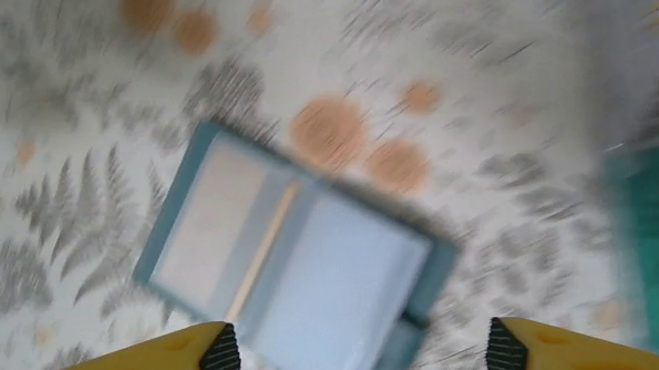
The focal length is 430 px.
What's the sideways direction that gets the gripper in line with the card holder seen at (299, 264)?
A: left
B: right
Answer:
A
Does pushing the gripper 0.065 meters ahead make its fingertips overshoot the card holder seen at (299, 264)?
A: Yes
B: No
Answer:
B
